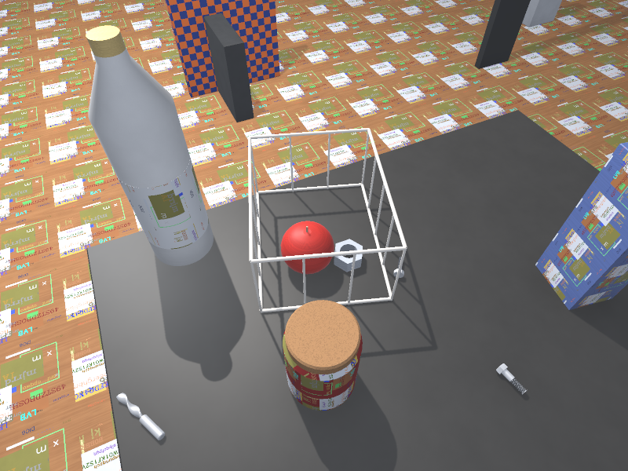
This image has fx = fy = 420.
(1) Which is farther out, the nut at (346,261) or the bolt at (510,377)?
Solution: the nut
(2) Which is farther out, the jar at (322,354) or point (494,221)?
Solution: point (494,221)
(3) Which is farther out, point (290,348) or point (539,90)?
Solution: point (539,90)
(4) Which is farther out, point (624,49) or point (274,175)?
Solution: point (624,49)
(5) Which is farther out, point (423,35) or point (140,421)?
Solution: point (423,35)
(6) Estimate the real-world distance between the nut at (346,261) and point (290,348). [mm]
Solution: 207 millimetres
